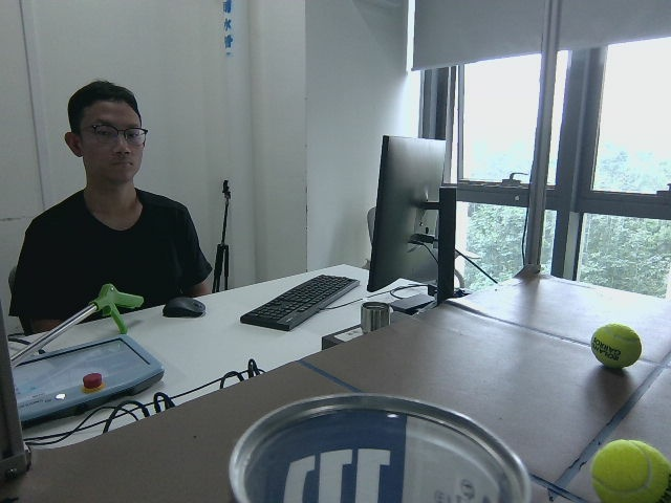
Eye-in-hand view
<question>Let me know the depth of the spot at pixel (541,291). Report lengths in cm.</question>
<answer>112.9 centimeters from the camera.</answer>
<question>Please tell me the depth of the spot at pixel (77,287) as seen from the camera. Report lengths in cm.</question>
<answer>121.2 centimeters or so.</answer>
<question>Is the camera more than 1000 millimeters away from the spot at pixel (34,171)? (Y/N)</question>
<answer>Y</answer>
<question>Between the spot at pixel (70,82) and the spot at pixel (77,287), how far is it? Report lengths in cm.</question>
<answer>About 140.0 centimeters.</answer>
